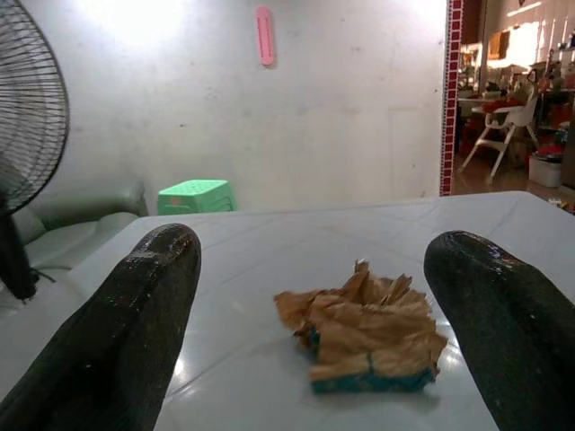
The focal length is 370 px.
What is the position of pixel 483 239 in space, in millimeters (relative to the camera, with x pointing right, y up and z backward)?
(48, -6, -90)

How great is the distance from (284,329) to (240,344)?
0.046m

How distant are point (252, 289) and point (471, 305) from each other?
37.6cm

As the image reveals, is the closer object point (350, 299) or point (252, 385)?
point (252, 385)

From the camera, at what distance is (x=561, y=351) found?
0.204ft

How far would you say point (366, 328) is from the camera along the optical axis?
33.1cm

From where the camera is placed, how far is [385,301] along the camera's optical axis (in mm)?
369

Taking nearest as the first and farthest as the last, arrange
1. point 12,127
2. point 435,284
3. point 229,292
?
point 435,284 < point 229,292 < point 12,127

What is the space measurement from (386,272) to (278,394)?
22.0cm

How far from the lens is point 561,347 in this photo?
2.46 inches

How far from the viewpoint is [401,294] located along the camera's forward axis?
37.1cm

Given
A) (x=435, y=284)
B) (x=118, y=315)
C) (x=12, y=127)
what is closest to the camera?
(x=118, y=315)

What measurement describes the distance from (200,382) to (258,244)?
0.286 m

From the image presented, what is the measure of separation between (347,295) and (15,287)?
712 millimetres

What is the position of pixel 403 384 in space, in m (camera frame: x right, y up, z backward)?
(0.086, -0.129, -0.279)

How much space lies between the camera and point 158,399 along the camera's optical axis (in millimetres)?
74

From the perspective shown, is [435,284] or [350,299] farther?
[350,299]

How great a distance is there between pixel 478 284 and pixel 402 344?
0.244 meters

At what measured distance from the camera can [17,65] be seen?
1.786 feet

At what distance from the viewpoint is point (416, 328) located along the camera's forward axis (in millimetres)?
317

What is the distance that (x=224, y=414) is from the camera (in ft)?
0.898

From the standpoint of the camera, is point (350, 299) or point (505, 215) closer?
point (350, 299)

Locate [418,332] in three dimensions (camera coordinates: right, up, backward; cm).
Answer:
(10.6, -9.7, -30.3)
